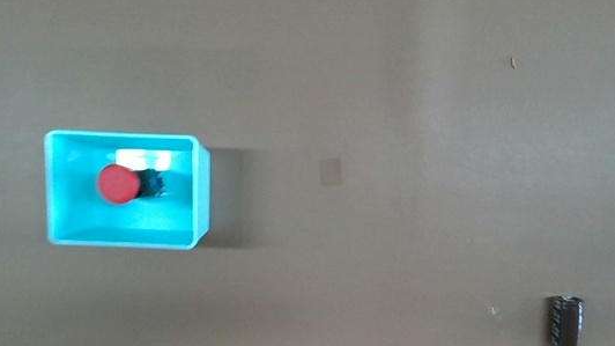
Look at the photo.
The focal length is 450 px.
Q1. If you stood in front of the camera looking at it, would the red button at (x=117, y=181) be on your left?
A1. no

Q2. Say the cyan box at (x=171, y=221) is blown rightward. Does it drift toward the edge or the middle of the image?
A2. the middle

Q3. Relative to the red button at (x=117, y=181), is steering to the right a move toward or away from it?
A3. away from

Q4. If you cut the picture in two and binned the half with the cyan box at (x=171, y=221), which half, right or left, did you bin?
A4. left

